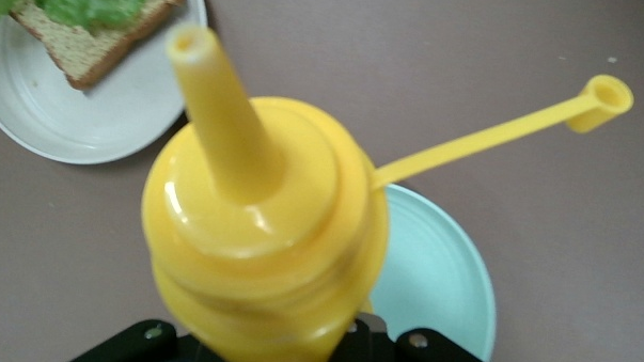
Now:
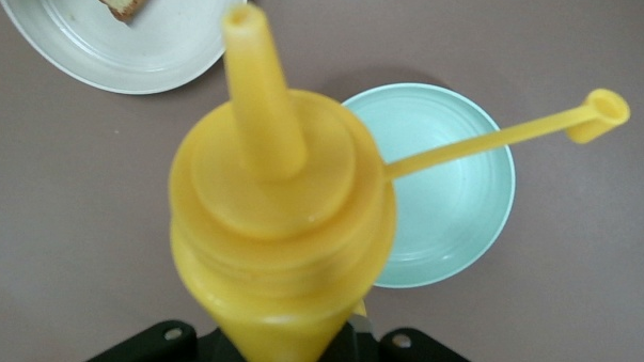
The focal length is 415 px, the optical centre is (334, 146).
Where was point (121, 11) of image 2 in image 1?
[76, 78]
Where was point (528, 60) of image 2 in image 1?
[510, 166]
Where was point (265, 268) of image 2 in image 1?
moved
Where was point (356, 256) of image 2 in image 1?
moved
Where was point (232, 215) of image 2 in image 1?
moved
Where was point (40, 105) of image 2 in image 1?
out of view
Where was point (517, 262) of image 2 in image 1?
out of view
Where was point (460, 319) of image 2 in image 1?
out of view
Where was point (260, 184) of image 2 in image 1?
moved
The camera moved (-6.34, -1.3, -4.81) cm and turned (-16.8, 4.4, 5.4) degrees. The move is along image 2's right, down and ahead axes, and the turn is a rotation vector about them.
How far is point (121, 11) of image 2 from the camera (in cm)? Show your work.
Same point in image 1: (76, 78)
Lens distortion: small
Without the rotation = (76, 78) rotated by (16.8, -4.4, -5.4) degrees = (-10, -34)
Parallax in x = -10 - 121 = -131 px
Pixels from centre = -10 - 334 = -344 px
Depth = (focal length * move right - pixels from centre * move ahead) / parallax = (415 * (-6.34) - (-344) * (-4.81)) / (-131) = (-2631.1 - 1654.64) / (-131) = -4285.74 / (-131) = 32.7 cm
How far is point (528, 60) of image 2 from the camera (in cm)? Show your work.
Same point in image 1: (510, 166)
Lens distortion: small
Without the rotation = (510, 166) rotated by (16.8, -4.4, -5.4) degrees = (474, 28)
Parallax in x = 474 - 528 = -54 px
Pixels from centre = 474 - 334 = 140 px
Depth = (focal length * move right - pixels from centre * move ahead) / parallax = (415 * (-6.34) - 140 * (-4.81)) / (-54) = (-2631.1 - (-673.4)) / (-54) = -1957.7 / (-54) = 36.3 cm
